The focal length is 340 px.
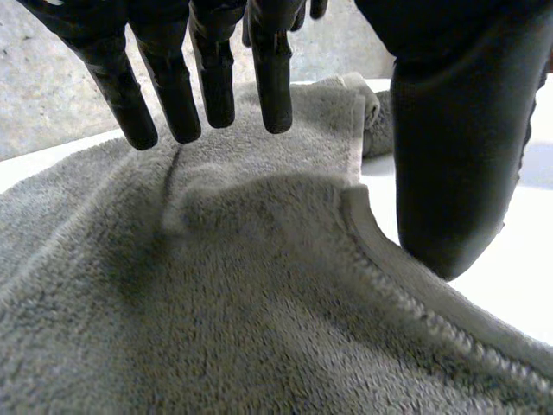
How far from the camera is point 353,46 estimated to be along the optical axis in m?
0.951

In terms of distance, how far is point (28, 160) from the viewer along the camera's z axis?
53.1 centimetres

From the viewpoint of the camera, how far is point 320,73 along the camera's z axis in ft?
3.035

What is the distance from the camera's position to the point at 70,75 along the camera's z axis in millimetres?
573

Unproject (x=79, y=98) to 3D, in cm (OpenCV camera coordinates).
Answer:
(-34.7, -19.7, 58.9)

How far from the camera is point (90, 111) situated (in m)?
0.606

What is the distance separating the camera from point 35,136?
22.18 inches

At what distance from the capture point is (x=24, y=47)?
0.527 m

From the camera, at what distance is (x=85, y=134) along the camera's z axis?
60.9 centimetres

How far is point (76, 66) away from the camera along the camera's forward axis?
0.575m
